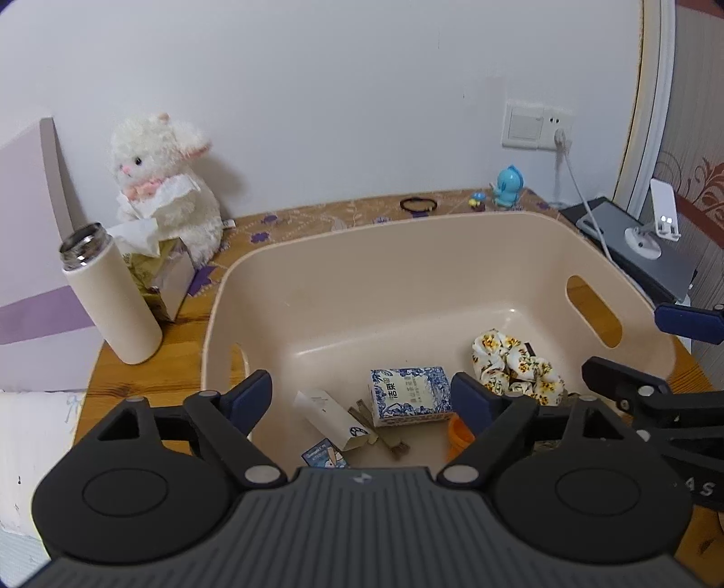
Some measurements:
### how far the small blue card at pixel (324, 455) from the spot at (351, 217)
Looks like 38.2 centimetres.

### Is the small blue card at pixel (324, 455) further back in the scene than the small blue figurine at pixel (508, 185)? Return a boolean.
False

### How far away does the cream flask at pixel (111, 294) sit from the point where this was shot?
About 25.6 centimetres.

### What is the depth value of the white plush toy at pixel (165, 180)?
The camera is 36.6 centimetres from the white plush toy at pixel (165, 180).

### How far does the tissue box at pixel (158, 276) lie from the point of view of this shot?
I'd estimate 33.6 centimetres.

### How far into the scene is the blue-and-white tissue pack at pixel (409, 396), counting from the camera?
It's 24.8 centimetres away.

